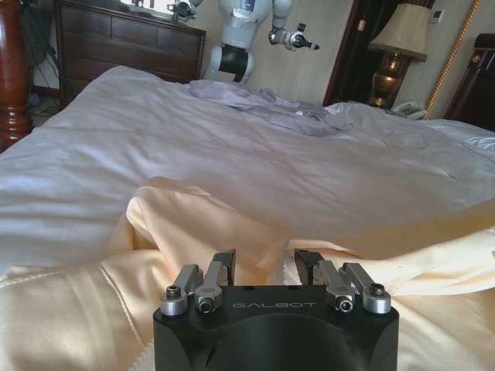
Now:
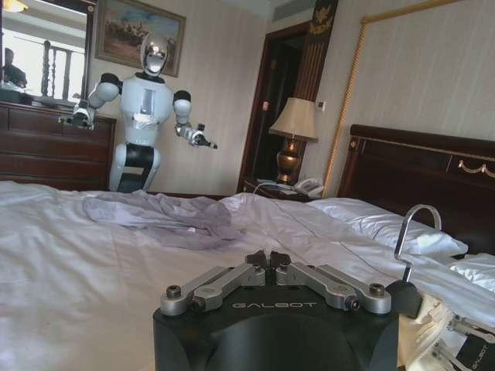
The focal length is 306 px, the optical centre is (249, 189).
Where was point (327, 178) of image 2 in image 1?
[432, 101]
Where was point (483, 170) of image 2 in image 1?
out of view
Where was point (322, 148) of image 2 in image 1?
[430, 67]
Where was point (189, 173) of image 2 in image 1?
hidden
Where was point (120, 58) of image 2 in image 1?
out of view
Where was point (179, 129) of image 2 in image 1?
[273, 36]
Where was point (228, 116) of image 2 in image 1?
[318, 36]
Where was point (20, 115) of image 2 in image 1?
[121, 23]
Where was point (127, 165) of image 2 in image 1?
[221, 69]
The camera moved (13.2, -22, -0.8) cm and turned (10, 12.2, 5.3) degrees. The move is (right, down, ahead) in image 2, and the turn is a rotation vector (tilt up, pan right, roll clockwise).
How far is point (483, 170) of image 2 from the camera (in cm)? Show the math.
Match in image 1: out of view, so can't triangulate
Depth ≈ 153.3 cm
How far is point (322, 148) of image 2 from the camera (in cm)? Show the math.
Match in image 1: (430, 67)
Lens distortion: small
Corrected for the turn = (430, 67) rotated by (-10, -12.2, -5.3) degrees = (336, 122)
Disparity in y = 122 − 148 = -26 px
Pixels from centre = 122 − 189 = -67 px
Depth = (focal length × move down − pixels from centre × move ahead) / disparity = (306 × (-22) − (-67) × (-0.8)) / (-26) = (-6732 − 53.6) / (-26) = -6785.6 / (-26) = 261.0 cm
